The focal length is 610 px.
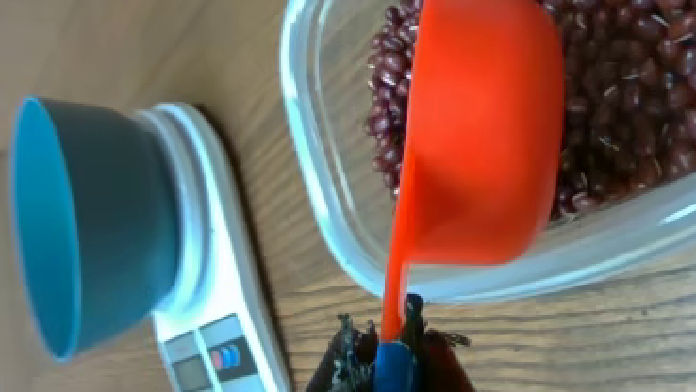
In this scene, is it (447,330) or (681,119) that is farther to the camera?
(447,330)

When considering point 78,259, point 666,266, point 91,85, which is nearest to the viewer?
point 666,266

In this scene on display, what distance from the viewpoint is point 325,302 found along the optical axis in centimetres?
34.9

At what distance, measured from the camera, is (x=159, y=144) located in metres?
0.402

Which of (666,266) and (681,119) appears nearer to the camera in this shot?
(681,119)

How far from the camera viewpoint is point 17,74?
32.78 inches

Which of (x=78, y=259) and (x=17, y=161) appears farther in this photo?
(x=17, y=161)

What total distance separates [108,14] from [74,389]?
1.598ft

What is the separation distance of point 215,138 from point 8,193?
2.912 ft

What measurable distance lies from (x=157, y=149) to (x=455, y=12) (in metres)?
0.318

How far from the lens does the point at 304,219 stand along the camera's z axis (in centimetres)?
35.5

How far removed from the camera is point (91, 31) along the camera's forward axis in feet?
2.110

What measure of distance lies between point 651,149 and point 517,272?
0.149 ft

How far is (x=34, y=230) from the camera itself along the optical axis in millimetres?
476

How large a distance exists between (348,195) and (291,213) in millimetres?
164

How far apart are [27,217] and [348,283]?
276 mm

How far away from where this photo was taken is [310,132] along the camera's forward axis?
210 millimetres

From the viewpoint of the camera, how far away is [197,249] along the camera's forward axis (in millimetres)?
397

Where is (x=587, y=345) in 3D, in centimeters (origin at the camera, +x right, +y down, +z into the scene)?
(8.6, 5.3, 21.6)

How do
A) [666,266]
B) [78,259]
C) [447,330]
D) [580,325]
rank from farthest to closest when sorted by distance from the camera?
[78,259]
[447,330]
[580,325]
[666,266]

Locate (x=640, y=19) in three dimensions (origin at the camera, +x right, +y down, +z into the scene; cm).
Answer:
(7.1, -4.3, 13.9)

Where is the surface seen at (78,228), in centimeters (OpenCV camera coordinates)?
(-14.1, 1.6, 34.1)

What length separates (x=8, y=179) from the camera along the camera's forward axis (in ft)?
3.744
